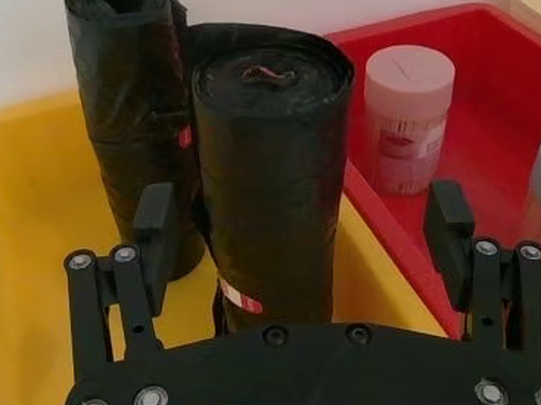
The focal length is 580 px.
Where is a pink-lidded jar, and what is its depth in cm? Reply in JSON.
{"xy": [409, 77], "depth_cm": 33.8}
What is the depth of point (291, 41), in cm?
19.7
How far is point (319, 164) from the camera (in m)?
0.180
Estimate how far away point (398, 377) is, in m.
0.114
